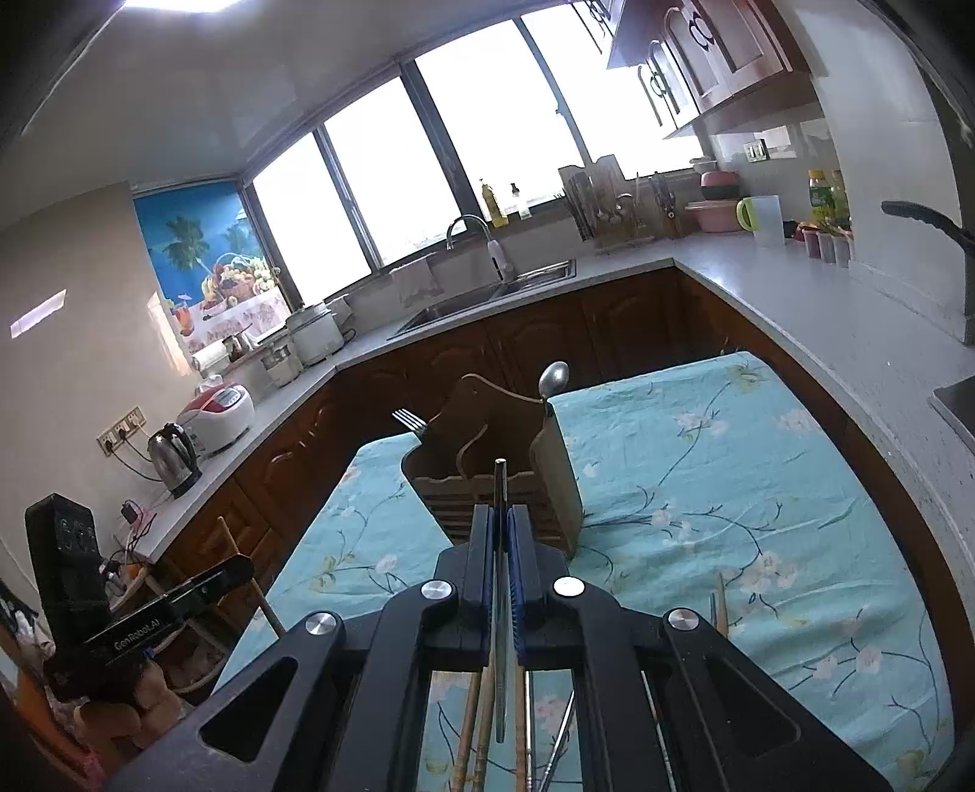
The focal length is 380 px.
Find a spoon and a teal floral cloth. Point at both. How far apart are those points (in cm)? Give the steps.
Spoon: at (553, 379), depth ~ 33.3 cm
Teal floral cloth: at (732, 488), depth ~ 33.3 cm
Offset across the image ~ 22.3 cm
Depth offset = 33.3 - 33.3 = 0.0 cm
Total distance = sqrt(offset across the image**2 + depth offset**2) = sqrt(22.3**2 + 0.0**2) = 22.3 cm
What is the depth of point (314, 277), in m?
2.10
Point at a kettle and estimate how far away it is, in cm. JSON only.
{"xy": [174, 451], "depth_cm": 89.9}
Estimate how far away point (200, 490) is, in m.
0.87
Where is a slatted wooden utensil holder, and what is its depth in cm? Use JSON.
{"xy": [549, 482], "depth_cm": 31.7}
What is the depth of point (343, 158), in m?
1.68
